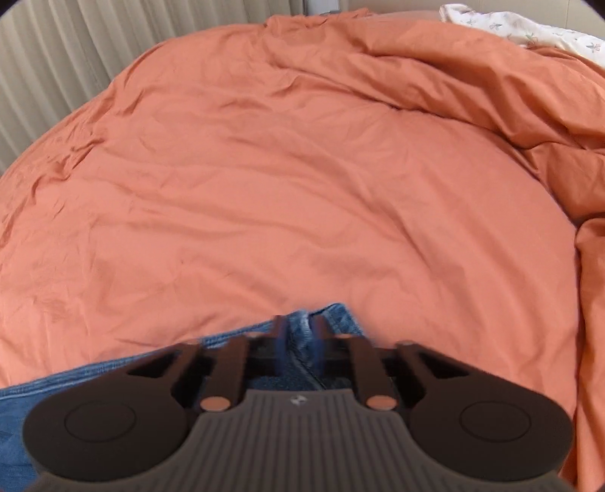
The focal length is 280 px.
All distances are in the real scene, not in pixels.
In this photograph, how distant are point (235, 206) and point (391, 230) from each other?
13.4cm

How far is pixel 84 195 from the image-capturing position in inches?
12.15

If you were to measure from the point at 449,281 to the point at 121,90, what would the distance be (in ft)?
2.56

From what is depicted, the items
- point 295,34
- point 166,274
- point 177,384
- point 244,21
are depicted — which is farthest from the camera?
point 244,21

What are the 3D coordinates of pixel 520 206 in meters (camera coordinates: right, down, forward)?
(0.204, -0.048, 0.205)

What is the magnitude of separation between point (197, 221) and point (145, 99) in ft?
1.37

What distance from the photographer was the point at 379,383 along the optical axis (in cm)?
6.4

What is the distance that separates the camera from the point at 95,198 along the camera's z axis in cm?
29.7

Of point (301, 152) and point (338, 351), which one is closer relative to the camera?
point (338, 351)

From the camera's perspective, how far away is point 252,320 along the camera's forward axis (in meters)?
0.18

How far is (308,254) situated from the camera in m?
0.20

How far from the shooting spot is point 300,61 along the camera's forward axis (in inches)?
15.48

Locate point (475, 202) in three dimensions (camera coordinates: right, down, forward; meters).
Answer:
(0.150, -0.047, 0.210)

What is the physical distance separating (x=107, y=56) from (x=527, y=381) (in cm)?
165.4

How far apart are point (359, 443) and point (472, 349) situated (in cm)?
14.3

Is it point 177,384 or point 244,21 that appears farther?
point 244,21

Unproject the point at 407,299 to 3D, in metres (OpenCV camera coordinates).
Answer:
(0.067, 0.028, 0.174)

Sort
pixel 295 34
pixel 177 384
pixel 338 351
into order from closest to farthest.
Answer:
pixel 177 384
pixel 338 351
pixel 295 34

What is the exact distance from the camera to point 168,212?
254 mm

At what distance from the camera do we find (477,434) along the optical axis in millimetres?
41

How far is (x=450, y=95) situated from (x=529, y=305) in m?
0.26

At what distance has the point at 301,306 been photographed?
0.18 m
